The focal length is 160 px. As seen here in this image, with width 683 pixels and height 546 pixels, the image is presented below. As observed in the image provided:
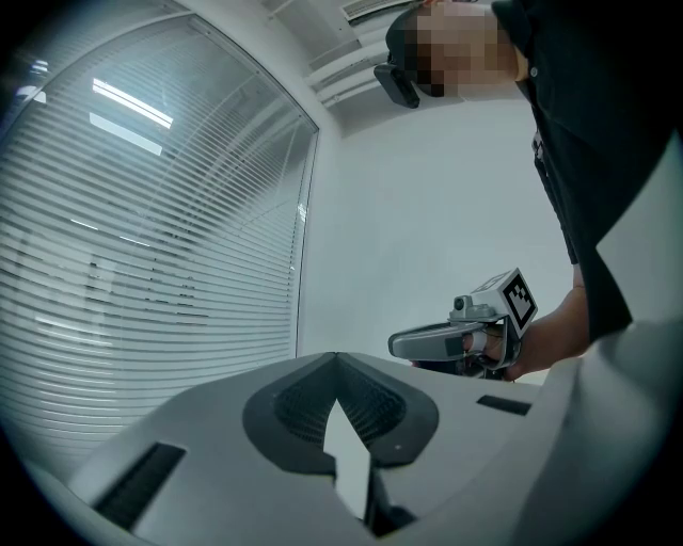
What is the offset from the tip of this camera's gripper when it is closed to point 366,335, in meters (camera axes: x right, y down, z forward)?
(0.091, 0.187, 0.481)

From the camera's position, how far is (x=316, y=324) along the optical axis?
2.173 feet

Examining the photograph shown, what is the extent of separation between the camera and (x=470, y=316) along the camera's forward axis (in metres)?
0.171

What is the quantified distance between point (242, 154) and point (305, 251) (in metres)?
0.475

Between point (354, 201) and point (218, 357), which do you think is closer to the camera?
point (218, 357)

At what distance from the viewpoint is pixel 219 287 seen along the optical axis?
39.4cm

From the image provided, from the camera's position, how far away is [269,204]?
0.578m

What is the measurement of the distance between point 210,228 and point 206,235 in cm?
2.4

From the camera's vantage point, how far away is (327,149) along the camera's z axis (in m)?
0.932

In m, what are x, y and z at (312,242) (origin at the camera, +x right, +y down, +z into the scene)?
(-0.134, -0.143, 0.742)

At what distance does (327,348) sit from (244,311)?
352 millimetres

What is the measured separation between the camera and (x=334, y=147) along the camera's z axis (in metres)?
1.024

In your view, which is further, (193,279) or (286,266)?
(286,266)

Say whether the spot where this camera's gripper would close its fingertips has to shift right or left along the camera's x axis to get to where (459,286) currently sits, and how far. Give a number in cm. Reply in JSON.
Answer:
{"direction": "right", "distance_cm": 43.9}

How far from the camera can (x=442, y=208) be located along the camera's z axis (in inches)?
24.31

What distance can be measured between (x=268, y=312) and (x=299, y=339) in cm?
19.0

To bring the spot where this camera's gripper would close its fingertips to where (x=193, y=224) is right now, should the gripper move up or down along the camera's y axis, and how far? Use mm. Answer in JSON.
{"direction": "up", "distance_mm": 185}

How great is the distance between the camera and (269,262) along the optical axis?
1.852 feet

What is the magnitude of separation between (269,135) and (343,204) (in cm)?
48.9

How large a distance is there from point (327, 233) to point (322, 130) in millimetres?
845

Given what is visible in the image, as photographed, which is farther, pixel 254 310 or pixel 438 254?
pixel 438 254

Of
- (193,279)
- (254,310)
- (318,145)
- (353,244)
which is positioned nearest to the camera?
(193,279)

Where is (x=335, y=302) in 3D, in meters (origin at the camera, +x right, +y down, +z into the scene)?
(-0.021, 0.123, 0.663)

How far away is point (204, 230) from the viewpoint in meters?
0.363

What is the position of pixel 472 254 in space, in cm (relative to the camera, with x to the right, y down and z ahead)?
(52.3, -7.4, 53.5)

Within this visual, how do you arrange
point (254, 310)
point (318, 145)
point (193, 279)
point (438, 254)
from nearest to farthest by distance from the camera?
point (193, 279)
point (254, 310)
point (438, 254)
point (318, 145)

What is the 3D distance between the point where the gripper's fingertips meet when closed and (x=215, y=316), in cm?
44.5
